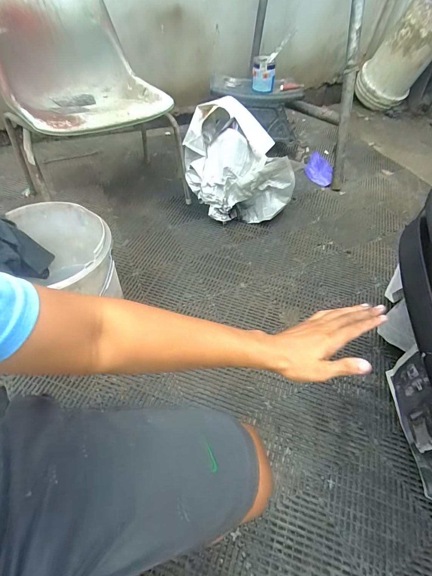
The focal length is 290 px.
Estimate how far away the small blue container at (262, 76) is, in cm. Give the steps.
Opposite edges: (263, 55), (263, 93)
Actual size ≈ 17.1 cm
Size in the image = 93 - 55 = 38 px
Depth = focal length × actual size / size in the image = 290 × 17.1 / 38 = 130.5 cm
